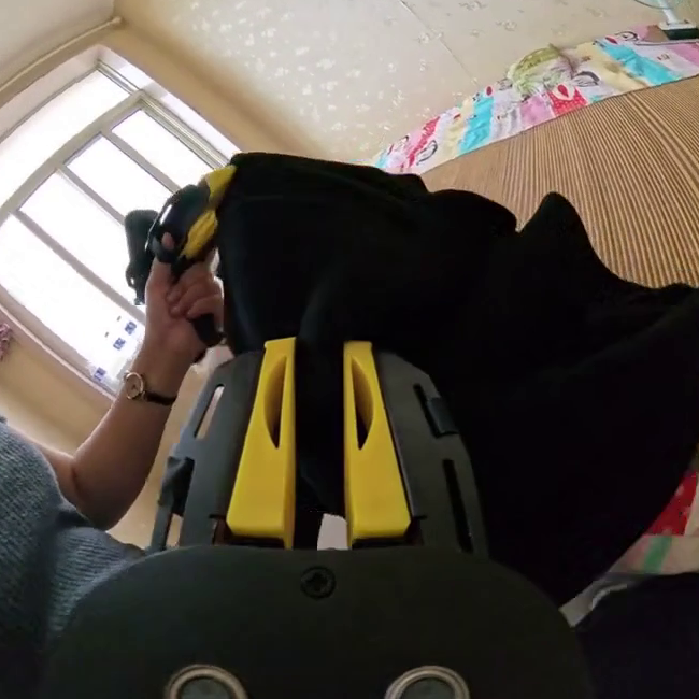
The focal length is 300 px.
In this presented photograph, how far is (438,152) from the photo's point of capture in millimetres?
887

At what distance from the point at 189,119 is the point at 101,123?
637mm

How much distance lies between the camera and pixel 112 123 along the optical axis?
128.8 cm

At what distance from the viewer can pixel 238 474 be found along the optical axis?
0.067 metres

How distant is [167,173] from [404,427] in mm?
2269

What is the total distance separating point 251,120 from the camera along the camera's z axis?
5.472 ft

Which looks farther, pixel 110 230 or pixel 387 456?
pixel 110 230

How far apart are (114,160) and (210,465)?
2.307 m

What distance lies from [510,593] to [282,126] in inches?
88.90

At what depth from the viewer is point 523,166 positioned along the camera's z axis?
19.62 inches

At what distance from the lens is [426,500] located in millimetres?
65

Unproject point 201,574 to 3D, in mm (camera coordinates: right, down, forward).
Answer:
(-26, 41, 41)

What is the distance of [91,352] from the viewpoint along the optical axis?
1.314 meters

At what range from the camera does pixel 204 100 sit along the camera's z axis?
4.863 feet

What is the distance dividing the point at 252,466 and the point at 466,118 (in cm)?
131.0

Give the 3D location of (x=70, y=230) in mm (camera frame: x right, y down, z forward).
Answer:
(-1621, -716, 1211)

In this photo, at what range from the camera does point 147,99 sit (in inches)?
54.65

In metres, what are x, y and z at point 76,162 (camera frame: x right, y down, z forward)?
(-1.683, -1.205, 1.184)

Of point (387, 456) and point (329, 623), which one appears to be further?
point (387, 456)

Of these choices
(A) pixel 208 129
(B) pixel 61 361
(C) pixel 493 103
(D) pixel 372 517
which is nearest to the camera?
(D) pixel 372 517

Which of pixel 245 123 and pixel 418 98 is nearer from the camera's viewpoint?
pixel 418 98

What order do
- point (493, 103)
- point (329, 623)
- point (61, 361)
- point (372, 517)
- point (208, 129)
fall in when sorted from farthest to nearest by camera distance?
1. point (208, 129)
2. point (61, 361)
3. point (493, 103)
4. point (372, 517)
5. point (329, 623)

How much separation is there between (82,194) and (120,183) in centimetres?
26.1
